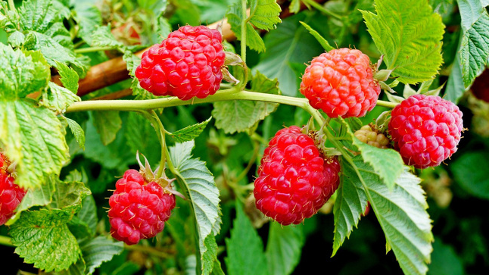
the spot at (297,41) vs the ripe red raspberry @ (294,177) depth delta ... 0.08 m
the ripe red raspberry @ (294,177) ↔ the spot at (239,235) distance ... 0.08 m
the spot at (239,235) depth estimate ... 0.21 m
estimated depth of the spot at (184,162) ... 0.16 m
